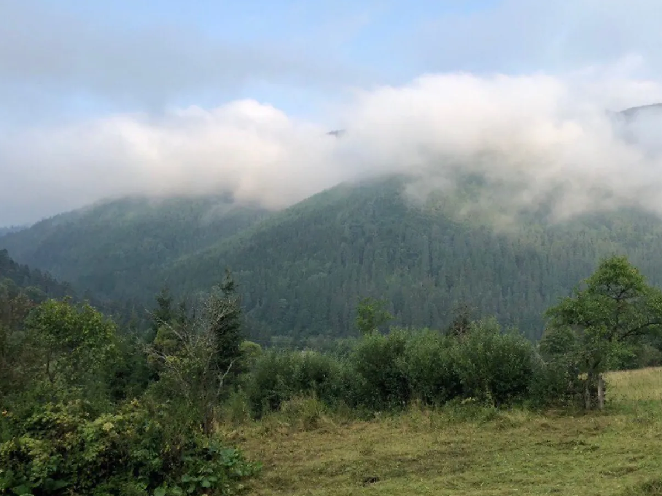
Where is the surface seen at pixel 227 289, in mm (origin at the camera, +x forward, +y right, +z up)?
(37091, -7502, -3090)

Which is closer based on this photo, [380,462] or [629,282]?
[380,462]

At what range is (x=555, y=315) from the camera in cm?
1679

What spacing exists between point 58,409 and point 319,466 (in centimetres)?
476

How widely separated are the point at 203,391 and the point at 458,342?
10057 millimetres

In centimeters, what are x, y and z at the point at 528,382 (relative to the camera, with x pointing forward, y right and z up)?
(1562, 635, -434)

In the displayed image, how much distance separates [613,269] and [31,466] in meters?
15.7

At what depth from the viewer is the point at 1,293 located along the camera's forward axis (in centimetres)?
1311

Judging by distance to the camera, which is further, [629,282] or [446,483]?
[629,282]

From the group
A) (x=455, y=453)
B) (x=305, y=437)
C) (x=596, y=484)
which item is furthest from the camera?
(x=305, y=437)

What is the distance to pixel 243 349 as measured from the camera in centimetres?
3821

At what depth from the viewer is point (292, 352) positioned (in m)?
22.7

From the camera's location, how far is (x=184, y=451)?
29.2 ft

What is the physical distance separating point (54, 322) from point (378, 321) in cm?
2604

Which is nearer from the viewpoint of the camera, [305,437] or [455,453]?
[455,453]

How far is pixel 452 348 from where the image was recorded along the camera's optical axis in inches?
672

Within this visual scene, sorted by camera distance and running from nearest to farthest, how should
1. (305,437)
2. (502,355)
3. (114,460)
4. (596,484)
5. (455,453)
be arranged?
(596,484), (114,460), (455,453), (305,437), (502,355)

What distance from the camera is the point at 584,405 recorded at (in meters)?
14.6

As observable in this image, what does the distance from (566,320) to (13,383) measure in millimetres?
15352

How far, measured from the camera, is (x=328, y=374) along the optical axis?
66.5 feet

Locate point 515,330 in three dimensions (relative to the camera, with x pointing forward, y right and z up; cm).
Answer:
(1717, 651, -292)

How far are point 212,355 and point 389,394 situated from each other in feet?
25.7

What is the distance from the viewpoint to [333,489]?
8.23 meters
